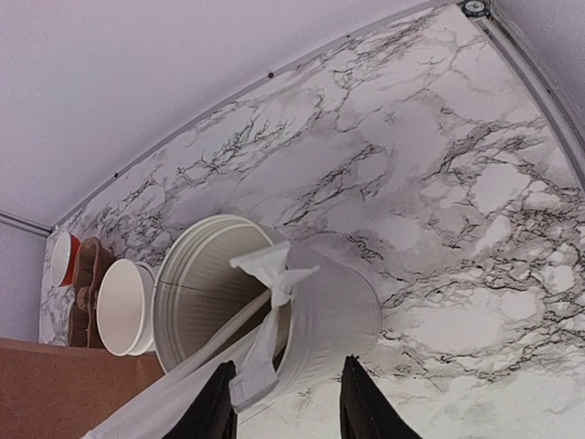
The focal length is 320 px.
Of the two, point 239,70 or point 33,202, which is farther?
point 33,202

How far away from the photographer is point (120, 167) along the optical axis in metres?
0.615

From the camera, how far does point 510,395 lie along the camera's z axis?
17.5cm

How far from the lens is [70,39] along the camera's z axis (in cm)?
32.7

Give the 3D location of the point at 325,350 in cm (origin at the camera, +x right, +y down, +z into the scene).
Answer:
(2.2, 7.3, 16.2)

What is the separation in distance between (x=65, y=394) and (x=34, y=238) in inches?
31.46

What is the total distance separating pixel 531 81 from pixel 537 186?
13.3 centimetres

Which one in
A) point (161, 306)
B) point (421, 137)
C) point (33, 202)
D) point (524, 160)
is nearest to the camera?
point (161, 306)

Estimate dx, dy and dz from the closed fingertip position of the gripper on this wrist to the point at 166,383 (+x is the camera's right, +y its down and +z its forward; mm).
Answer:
(-64, 37, 51)

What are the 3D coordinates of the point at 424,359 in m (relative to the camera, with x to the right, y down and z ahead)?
(0.115, 0.117, 0.224)

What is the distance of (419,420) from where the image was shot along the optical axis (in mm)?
207

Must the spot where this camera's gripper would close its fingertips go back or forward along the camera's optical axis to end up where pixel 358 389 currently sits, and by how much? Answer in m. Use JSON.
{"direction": "back", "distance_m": 0.020}

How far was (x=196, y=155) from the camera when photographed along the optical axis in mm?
459

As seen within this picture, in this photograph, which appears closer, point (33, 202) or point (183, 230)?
point (183, 230)

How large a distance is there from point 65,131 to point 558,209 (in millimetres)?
727

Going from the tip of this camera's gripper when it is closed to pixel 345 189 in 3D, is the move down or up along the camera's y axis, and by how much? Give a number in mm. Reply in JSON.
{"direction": "up", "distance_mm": 79}

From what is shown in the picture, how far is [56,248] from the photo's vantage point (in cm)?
56.1

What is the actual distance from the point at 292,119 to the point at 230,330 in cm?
27.3

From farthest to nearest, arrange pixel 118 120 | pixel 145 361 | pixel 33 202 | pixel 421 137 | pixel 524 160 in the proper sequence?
pixel 33 202, pixel 118 120, pixel 145 361, pixel 421 137, pixel 524 160

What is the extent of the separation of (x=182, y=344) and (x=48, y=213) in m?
0.825

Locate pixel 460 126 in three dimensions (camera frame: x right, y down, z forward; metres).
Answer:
(0.171, -0.088, 0.266)

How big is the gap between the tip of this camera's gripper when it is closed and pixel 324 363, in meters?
0.083

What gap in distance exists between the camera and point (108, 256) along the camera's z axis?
19.03 inches

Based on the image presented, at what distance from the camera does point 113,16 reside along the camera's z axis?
12.49 inches

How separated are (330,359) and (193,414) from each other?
126 mm

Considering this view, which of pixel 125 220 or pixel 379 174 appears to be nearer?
pixel 379 174

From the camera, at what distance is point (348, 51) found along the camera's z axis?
36.8 cm
